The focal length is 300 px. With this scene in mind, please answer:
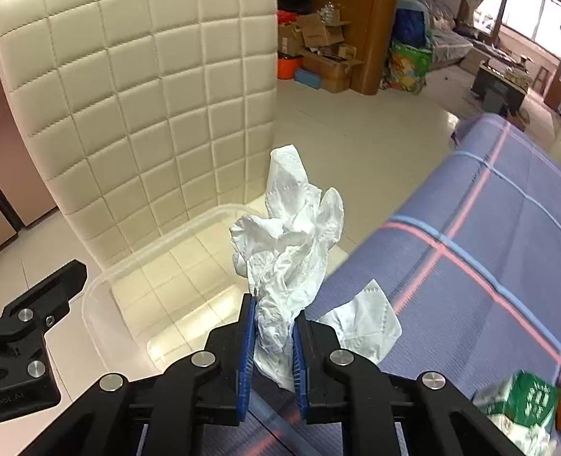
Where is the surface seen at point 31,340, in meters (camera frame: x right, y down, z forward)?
(-0.094, 0.043, 0.078)

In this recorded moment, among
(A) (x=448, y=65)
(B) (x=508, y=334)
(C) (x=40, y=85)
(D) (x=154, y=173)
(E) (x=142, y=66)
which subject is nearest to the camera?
(B) (x=508, y=334)

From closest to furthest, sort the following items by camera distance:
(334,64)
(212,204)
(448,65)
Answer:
(212,204), (334,64), (448,65)

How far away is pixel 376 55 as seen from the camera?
1868 millimetres

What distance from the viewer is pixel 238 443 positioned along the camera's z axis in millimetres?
117

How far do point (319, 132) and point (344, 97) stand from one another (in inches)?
22.85

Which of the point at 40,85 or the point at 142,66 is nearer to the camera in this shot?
the point at 40,85

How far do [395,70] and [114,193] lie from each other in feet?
8.078

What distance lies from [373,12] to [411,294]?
7.095 feet

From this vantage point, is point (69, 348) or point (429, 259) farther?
point (69, 348)

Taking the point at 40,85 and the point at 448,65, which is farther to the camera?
the point at 448,65

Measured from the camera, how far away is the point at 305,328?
0.302ft

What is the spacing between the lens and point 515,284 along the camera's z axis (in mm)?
185

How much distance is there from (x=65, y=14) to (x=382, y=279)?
0.400 meters

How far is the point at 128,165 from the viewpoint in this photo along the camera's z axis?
0.378 meters

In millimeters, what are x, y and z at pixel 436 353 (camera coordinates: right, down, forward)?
(95, 76, 152)

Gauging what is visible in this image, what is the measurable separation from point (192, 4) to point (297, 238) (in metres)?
0.368

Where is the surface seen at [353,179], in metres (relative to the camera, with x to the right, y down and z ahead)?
(0.363, -0.238, 1.438)

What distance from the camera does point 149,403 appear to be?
62 millimetres

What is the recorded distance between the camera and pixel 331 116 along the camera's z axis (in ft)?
5.917

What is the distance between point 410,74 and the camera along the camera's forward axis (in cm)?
210.7

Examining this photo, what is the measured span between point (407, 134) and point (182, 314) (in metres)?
1.814

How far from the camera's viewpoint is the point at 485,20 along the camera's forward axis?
345.7 cm
